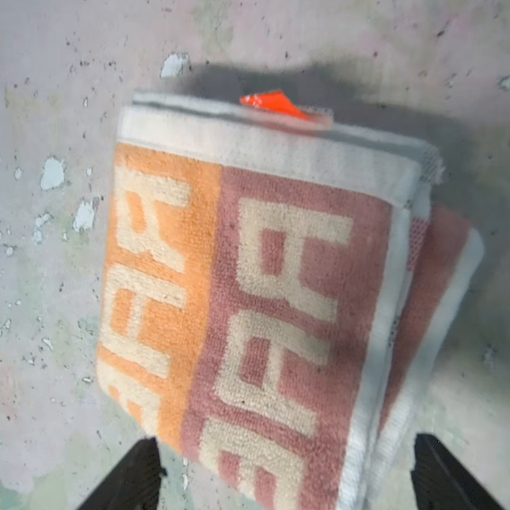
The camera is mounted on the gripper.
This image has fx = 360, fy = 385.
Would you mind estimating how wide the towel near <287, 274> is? About 13.8 centimetres, judging by the image.
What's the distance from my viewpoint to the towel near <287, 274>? 12.7 centimetres.
